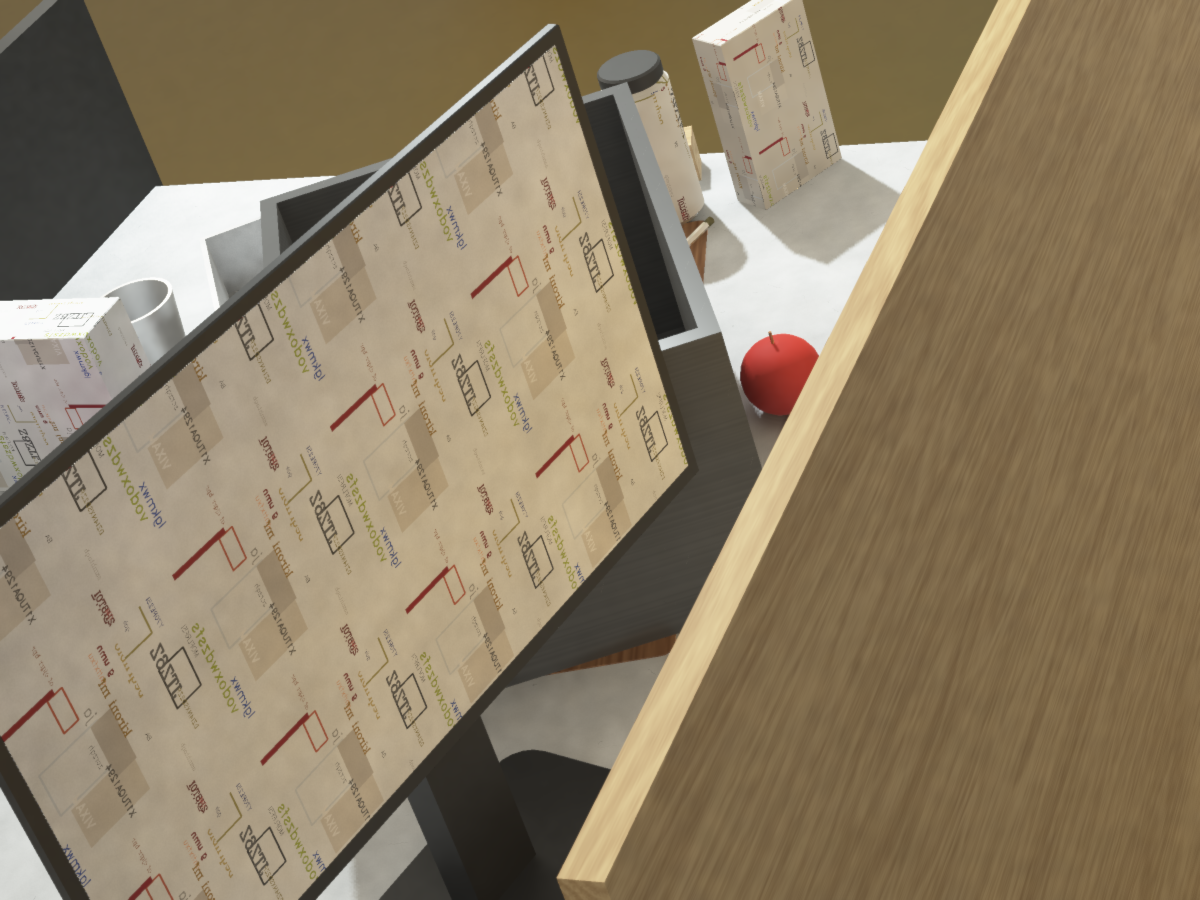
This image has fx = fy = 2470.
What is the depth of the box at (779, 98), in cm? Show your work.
Real size ~ 10.3 cm
Edge pixels: (714, 117), (823, 86)
Apparent size = sqrt((823 - 714)**2 + (117 - 86)**2) = 113 px
Depth = focal length * real size / apparent size = 2470 * 10.3 / 113 = 225.1 cm
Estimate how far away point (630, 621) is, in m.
1.686
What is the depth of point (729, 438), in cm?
161.9
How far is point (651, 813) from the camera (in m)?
0.953
